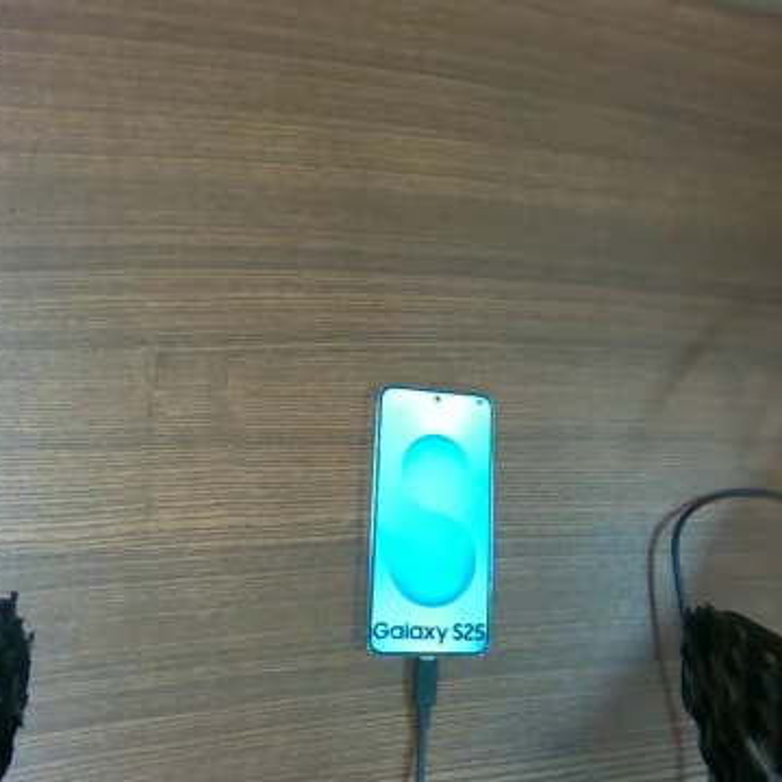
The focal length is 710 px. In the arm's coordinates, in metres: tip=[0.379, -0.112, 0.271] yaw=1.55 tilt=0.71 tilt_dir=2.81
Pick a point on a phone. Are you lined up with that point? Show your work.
Phone: at (433, 474)
Where the gripper would land, going straight down: (223, 568)
Error right in the image ~ 0.114 m
Error up in the image ~ 0.052 m
Image right, in the arm's axes = (cos(yaw), sin(yaw)) = (cos(1.55), sin(1.55)) = (0.021, 1.000)
Image up, in the arm's axes = (-sin(yaw), cos(yaw)) = (-1.000, 0.021)
Move = error right * image right + error up * image up = 0.114 * (0.021, 1.000) + 0.052 * (-1.000, 0.021) = (-0.050, 0.115) m
Target = tip + move = (0.379, -0.112) + (-0.050, 0.115) = (0.329, 0.003) m
Length of the move = sqrt((-0.050)**2 + 0.115**2) = 0.125 m
Lined up (within 0.02 m)? 0.125 >= 0.02, so no
